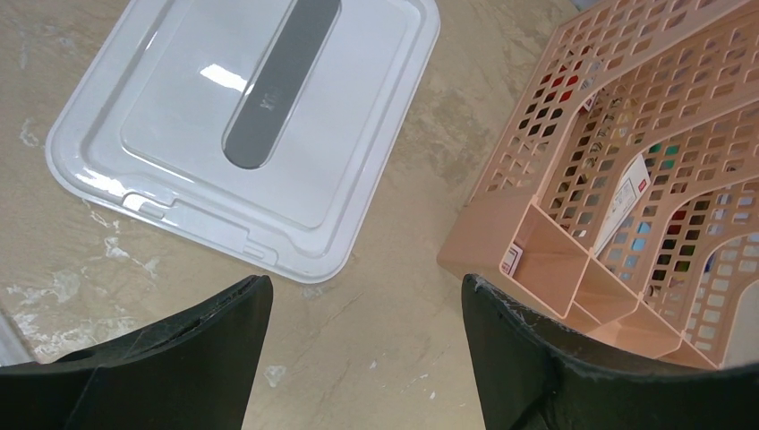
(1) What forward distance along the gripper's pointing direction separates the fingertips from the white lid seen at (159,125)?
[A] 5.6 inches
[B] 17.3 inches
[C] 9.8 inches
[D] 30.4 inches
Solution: A
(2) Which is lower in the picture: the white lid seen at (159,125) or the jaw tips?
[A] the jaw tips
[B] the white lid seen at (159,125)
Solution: A
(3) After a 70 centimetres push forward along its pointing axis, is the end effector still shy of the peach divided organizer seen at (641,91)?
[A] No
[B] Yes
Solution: A
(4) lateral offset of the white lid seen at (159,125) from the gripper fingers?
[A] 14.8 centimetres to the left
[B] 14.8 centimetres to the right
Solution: A
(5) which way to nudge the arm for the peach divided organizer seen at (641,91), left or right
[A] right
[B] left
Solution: A
